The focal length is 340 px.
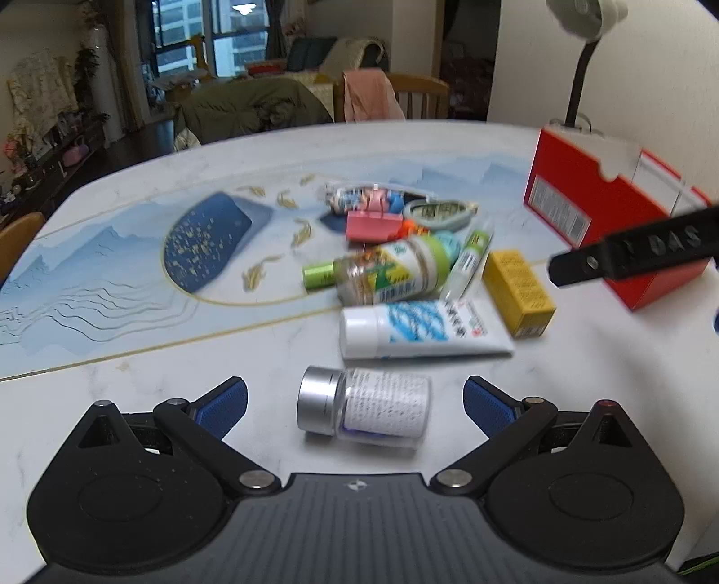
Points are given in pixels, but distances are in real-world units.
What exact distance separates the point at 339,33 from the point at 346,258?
319.2 cm

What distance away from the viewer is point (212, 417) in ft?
0.342

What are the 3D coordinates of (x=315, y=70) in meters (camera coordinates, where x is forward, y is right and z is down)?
(2.303, -0.335, -1.887)

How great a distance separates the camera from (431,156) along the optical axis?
489mm

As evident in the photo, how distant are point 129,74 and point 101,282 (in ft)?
15.704

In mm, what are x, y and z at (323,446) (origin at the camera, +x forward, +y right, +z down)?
(183, -19, 86)

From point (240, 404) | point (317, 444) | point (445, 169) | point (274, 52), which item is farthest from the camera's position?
point (274, 52)

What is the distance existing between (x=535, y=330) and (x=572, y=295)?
0.083 m

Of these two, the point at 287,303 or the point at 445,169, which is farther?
the point at 445,169

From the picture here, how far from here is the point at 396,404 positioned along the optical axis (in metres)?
0.160

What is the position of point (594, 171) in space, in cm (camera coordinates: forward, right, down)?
(26.4, 24.5, -13.2)

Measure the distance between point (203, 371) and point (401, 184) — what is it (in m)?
0.322

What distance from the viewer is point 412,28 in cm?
158.7

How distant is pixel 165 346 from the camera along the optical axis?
0.231 m

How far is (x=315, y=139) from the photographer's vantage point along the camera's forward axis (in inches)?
21.14

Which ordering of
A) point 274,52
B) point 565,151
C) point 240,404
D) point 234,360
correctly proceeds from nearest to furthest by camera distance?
1. point 240,404
2. point 234,360
3. point 565,151
4. point 274,52

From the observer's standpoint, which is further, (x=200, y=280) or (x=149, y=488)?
(x=200, y=280)

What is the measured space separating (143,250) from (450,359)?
333 millimetres

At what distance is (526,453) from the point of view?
7.1 centimetres

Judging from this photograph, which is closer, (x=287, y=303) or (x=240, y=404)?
(x=240, y=404)

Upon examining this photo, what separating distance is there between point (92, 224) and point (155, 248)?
18.0 cm

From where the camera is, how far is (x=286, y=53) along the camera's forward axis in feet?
11.785

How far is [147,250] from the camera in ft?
1.047
